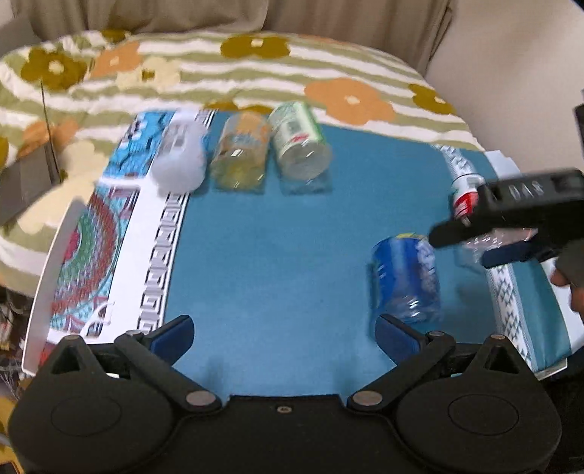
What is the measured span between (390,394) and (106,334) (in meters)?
0.258

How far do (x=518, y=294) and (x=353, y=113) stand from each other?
656mm

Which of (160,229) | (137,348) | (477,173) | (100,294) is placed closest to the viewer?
(137,348)

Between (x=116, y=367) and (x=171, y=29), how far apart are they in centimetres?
152.5

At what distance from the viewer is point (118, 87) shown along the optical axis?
708mm

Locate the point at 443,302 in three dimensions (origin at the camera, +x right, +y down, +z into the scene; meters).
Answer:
(0.177, 0.074, 0.289)

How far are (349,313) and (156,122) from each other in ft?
1.234

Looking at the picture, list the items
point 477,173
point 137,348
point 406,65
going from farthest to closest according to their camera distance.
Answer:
point 406,65 > point 477,173 > point 137,348

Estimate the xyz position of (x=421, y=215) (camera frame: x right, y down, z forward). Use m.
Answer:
(0.174, -0.031, 0.351)

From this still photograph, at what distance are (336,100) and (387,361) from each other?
0.765 meters

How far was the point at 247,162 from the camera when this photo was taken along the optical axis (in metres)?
0.287

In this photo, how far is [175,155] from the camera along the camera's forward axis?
0.264m

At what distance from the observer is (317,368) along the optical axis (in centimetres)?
23.5

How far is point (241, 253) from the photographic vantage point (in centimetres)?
28.3

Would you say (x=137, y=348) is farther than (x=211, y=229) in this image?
No

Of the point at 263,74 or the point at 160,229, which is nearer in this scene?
the point at 160,229

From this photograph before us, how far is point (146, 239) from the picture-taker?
27.3 centimetres

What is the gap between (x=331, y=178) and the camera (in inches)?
14.01

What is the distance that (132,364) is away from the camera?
0.071 meters

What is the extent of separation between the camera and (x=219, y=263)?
0.897 feet

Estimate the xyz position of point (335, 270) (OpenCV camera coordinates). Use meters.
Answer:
(0.045, 0.035, 0.290)

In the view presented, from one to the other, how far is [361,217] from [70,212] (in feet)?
1.098

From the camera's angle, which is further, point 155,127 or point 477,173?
point 477,173
